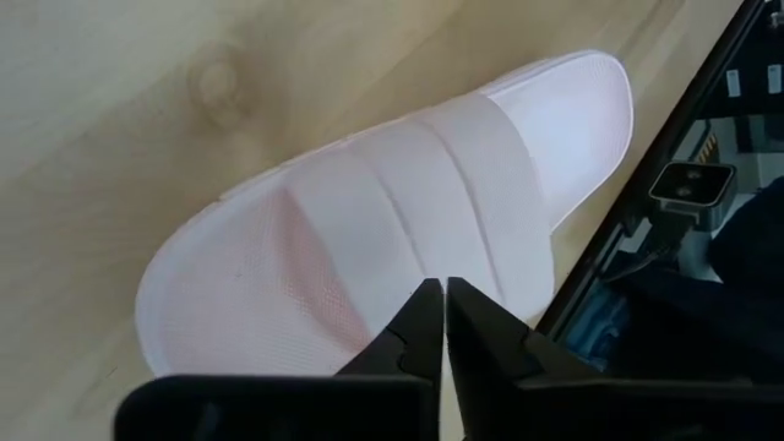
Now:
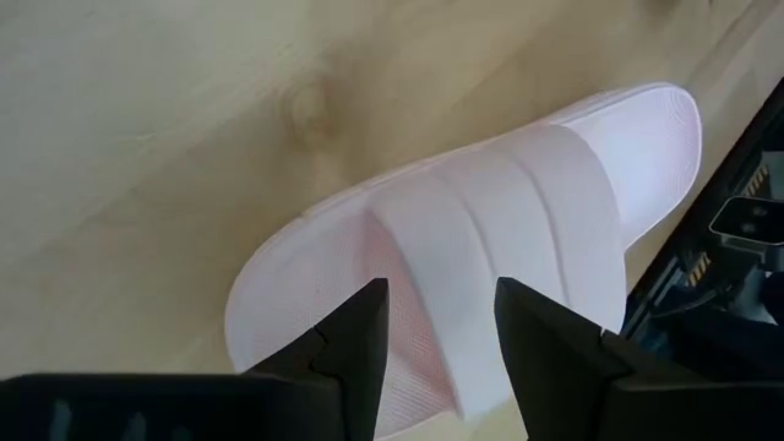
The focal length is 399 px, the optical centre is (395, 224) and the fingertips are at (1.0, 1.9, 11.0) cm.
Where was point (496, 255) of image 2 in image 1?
[417, 235]
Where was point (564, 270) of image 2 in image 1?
[491, 250]
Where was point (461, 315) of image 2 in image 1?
[386, 299]
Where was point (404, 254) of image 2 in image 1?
[321, 236]
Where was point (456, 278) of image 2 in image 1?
[377, 261]
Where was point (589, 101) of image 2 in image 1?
[520, 70]
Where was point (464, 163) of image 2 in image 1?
[383, 139]
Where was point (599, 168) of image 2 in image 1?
[521, 143]
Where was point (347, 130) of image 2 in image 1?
[264, 106]
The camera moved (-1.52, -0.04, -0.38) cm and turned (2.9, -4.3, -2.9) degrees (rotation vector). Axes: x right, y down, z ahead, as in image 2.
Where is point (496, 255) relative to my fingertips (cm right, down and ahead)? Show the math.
Match in image 1: (417, 235)
Lens distortion: small
With the camera's turn undone = (417, 235) rotated by (-2.9, 4.3, 2.9) degrees = (446, 257)
Shift in x = 446 - 496 = -50 px
Pixels from centre = 446 - 395 = 51 px
Depth = (focal length * move right - pixels from centre * move ahead) / shift = (399 * (-1.52) - 51 * (-0.38)) / (-50) = (-606.48 - (-19.38)) / (-50) = -587.1 / (-50) = 11.7 cm
Right of the camera = (x - centre x) * depth / focal length = (496 - 395) * 11.7 / 399 = 3.0 cm
Down from the camera = (y - centre y) * depth / focal length = (255 - 224) * 11.7 / 399 = 0.9 cm
From the fingertips = (right, down, depth) - fingertips = (3.0, 0.9, 11.7) - (1.0, 1.9, 11.0) = (2.0, -1.0, 0.7) cm
Between the fingers? maybe
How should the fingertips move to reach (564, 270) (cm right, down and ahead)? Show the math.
Match in image 1: (491, 250)
Lens distortion: small
With the camera's turn undone = (491, 250) rotated by (-2.9, 4.3, 2.9) degrees = (522, 277)
Shift in x = 522 - 564 = -42 px
Pixels from centre = 522 - 395 = 127 px
Depth = (focal length * move right - pixels from centre * move ahead) / shift = (399 * (-1.52) - 127 * (-0.38)) / (-42) = (-606.48 - (-48.26)) / (-42) = -558.22 / (-42) = 13.3 cm
Right of the camera = (x - centre x) * depth / focal length = (564 - 395) * 13.3 / 399 = 5.6 cm
Down from the camera = (y - centre y) * depth / focal length = (270 - 224) * 13.3 / 399 = 1.5 cm
From the fingertips = (right, down, depth) - fingertips = (5.6, 1.5, 13.3) - (1.0, 1.9, 11.0) = (4.6, -0.4, 2.3) cm
Between the fingers? no
